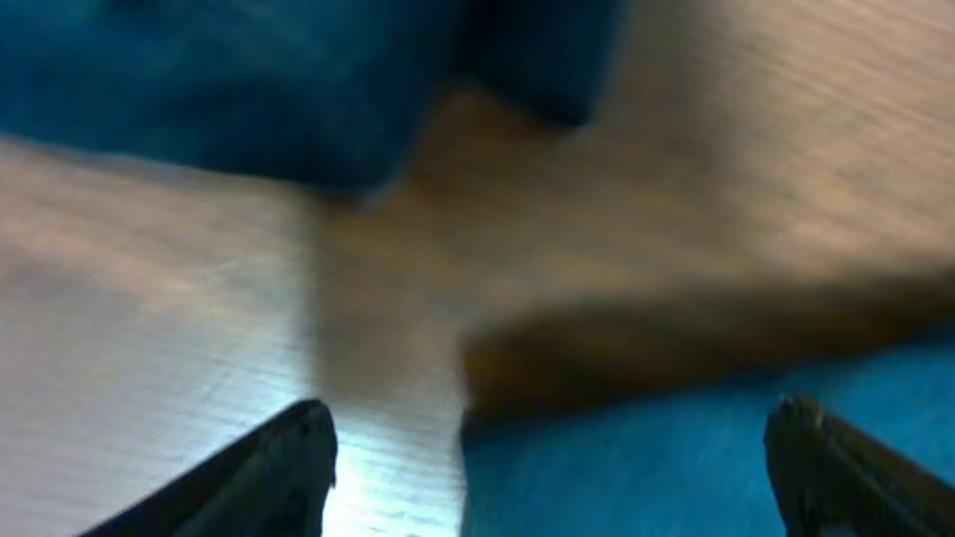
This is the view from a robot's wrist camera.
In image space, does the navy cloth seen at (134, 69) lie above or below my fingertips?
above
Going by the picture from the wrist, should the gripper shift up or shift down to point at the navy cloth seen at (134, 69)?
up
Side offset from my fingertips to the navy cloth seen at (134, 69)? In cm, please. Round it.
left: 8 cm
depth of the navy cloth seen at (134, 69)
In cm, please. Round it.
11 cm
